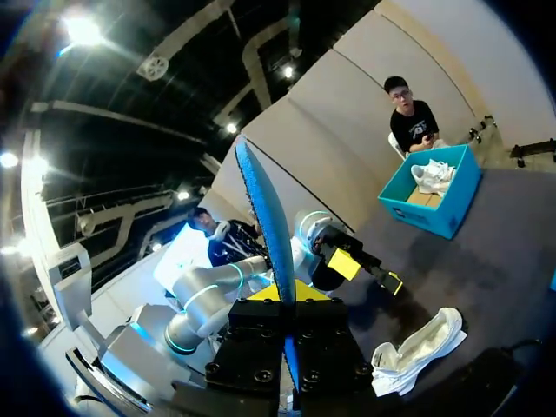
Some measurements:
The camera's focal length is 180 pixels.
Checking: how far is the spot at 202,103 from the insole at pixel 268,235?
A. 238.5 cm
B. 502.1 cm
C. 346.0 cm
B. 502.1 cm
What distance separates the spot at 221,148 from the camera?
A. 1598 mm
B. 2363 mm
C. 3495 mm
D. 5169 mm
D. 5169 mm
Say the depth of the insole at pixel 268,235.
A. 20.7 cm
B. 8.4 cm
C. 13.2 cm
B. 8.4 cm
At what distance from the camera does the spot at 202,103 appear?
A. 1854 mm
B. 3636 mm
B. 3636 mm
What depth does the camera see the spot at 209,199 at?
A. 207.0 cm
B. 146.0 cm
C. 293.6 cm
A. 207.0 cm
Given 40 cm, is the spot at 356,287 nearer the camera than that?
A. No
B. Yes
A. No
